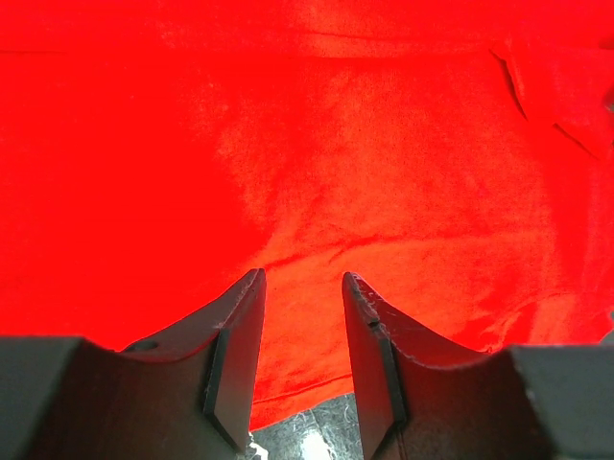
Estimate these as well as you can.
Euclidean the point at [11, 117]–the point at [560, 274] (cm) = 41.7
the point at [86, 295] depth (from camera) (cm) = 19.3
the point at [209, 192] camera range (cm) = 21.2
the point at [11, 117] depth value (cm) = 17.3
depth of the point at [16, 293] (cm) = 18.1
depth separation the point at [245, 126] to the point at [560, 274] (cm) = 12.4
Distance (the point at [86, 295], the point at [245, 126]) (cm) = 12.5
